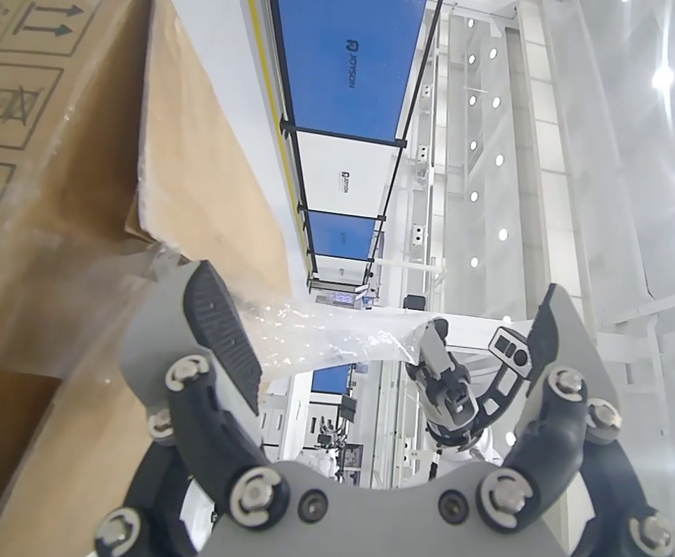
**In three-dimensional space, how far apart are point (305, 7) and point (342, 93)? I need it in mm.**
673 mm

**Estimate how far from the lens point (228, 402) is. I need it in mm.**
87 mm

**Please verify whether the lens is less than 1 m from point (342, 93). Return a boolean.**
False

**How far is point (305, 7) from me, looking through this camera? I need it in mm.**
2112 mm

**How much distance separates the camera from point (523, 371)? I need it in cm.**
33.1 cm

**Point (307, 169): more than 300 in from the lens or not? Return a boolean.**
False

